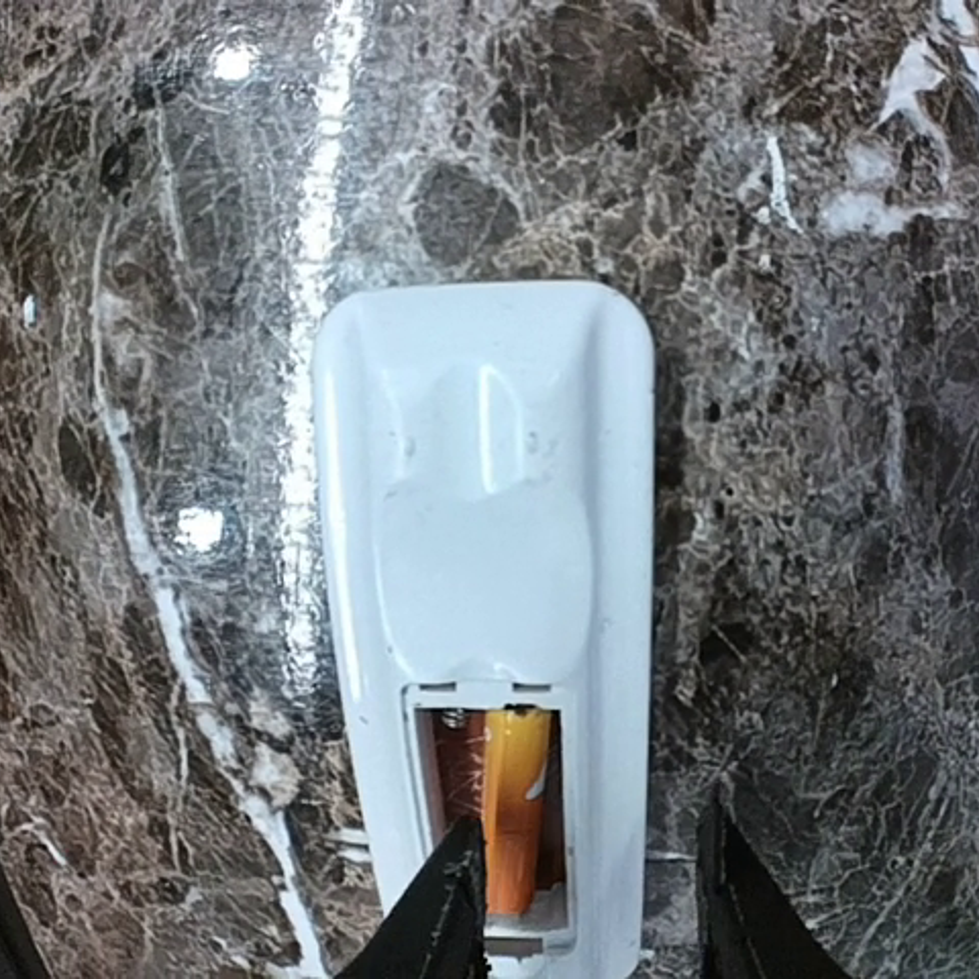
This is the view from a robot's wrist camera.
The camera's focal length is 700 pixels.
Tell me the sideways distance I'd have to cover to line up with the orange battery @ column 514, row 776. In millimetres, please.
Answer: left by 12 millimetres
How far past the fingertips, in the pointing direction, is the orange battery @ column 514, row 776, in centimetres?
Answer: 0.9 centimetres
